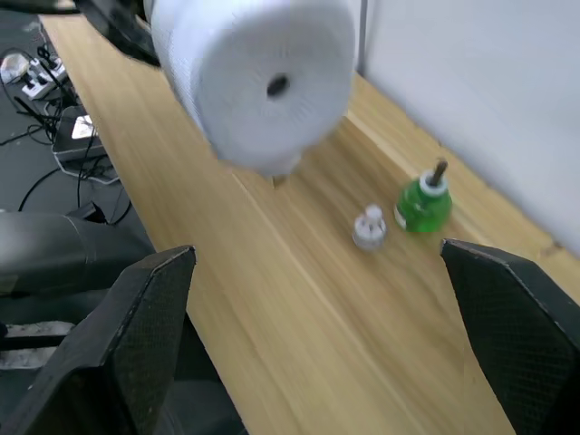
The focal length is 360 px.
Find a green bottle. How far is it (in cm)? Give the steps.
Location: (423, 206)
Edge pixels: (399, 200), (449, 194)
Apparent size = sqrt((449 - 399)^2 + (200 - 194)^2) = 50 px
Actual size: about 4.4 cm
Distance = focal length * actual size / apparent size = 360 * 4.4 / 50 = 31.7 cm
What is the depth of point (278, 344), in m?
0.301
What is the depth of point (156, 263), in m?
0.083
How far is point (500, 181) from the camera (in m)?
0.326
